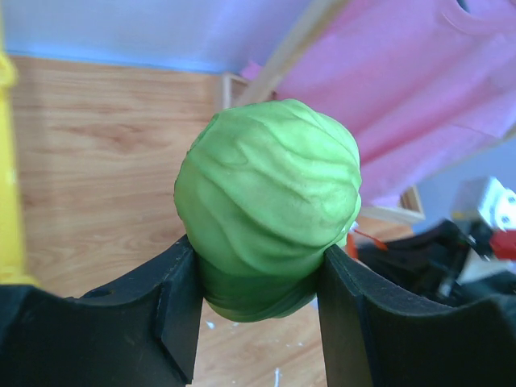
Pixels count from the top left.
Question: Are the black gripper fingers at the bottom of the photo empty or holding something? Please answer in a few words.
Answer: Holding something

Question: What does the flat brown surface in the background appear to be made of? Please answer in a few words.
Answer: Wood or wood-look material

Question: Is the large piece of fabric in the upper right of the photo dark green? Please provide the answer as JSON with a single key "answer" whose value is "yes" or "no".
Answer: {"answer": "no"}

Question: For my lab report, what is the width of the green toy cabbage seen at column 268, row 201 in centimetres?
Answer: 6.6 centimeters

